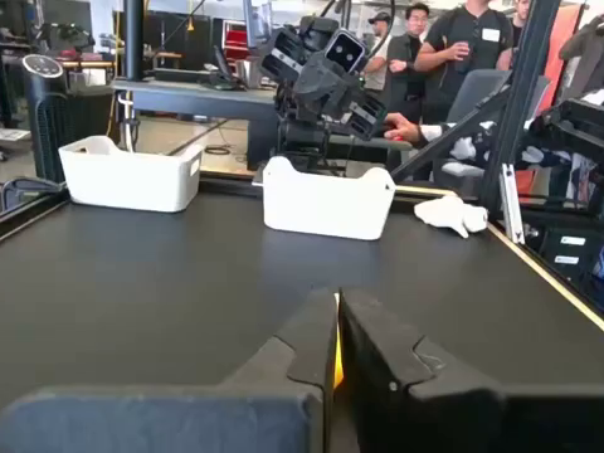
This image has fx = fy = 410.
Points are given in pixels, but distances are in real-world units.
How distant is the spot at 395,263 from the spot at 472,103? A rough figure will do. 171cm.
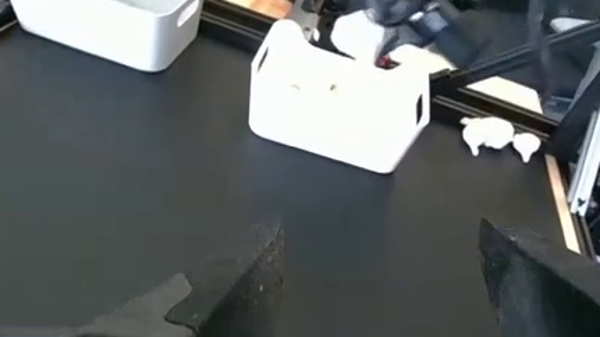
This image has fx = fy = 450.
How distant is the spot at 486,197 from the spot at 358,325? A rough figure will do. 25cm.
